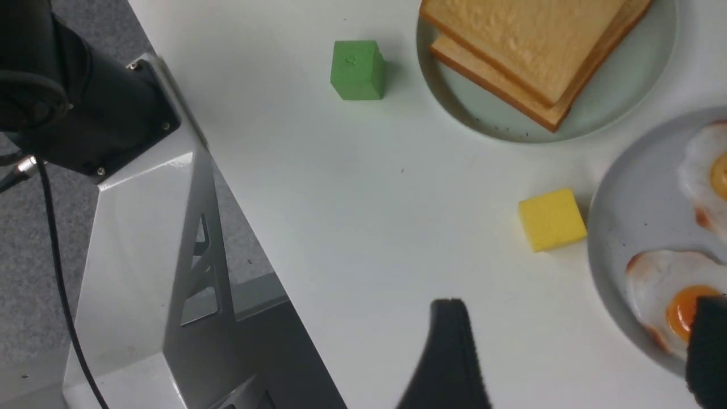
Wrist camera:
- Distance of the yellow cube @ [551, 219] from the lens, in cm?
- Maybe 34.6 cm.
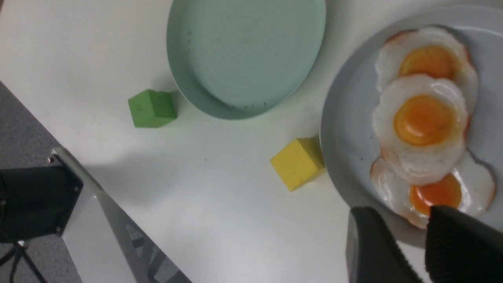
- Distance of the green cube @ [151, 105] from the lens, in cm?
- Maybe 39.3 cm.
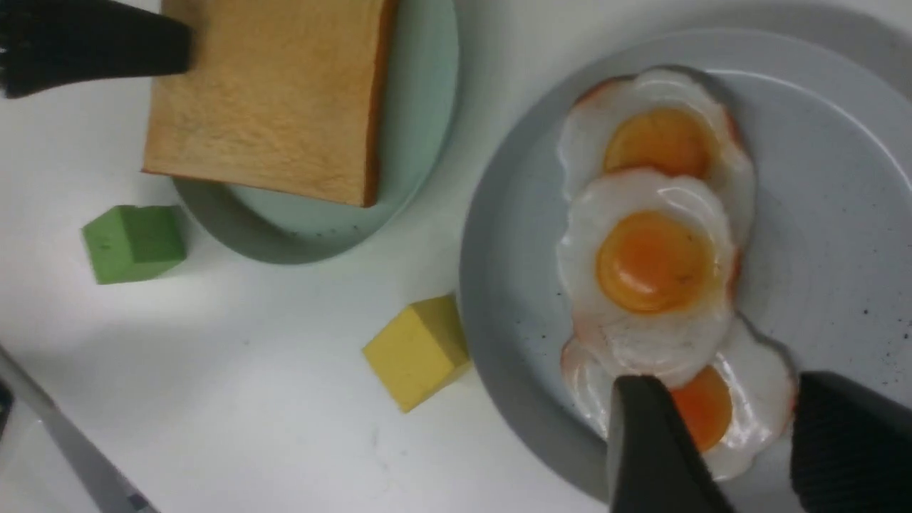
- Distance of the yellow cube @ [416, 353] from the lens, in cm?
- Maybe 27.7 cm.
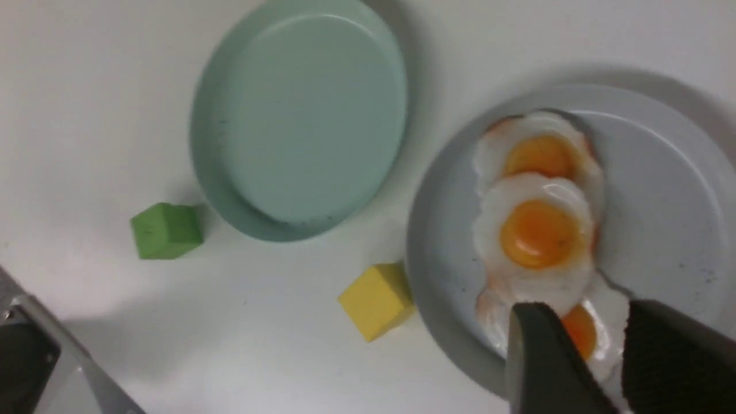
- Distance of the green cube @ [167, 234] from the lens, in cm?
- Maybe 39.7 cm.
